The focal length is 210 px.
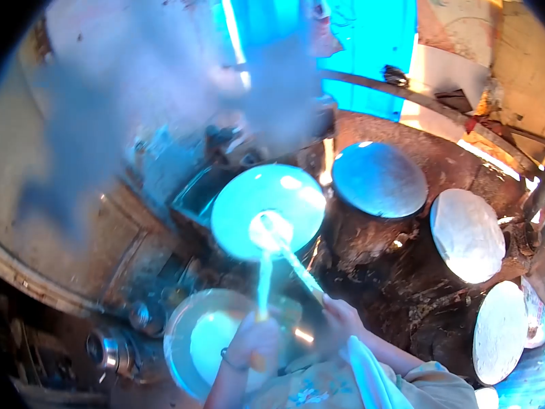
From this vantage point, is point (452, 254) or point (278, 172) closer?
point (452, 254)

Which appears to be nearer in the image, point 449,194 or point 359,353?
point 359,353

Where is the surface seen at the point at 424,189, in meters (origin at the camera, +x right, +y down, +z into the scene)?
(0.552, -0.063, 0.617)

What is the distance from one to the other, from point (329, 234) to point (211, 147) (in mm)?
791

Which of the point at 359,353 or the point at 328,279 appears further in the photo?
the point at 328,279

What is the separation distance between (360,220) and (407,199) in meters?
0.192

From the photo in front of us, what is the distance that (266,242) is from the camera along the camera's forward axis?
44.2cm

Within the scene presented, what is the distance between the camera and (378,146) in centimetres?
76.7

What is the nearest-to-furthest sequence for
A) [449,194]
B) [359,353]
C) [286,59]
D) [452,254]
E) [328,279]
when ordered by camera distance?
[359,353]
[452,254]
[449,194]
[286,59]
[328,279]

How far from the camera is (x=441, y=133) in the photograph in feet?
2.287

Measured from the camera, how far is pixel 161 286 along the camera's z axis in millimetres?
1226

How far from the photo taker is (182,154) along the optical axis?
1.013m

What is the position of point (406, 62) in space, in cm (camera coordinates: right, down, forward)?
(52.7, -59.7, 57.2)

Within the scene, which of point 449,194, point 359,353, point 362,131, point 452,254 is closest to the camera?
point 359,353

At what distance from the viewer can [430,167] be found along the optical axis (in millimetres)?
819

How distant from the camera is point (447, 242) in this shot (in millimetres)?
486

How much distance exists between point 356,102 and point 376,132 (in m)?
0.175

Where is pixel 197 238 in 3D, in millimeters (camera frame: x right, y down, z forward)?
(-494, 218, 1300)

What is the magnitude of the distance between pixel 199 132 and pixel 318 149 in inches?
25.29

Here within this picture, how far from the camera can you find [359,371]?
21.3 centimetres

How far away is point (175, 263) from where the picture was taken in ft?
4.267

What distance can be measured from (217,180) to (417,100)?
3.669 ft

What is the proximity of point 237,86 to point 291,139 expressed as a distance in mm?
586
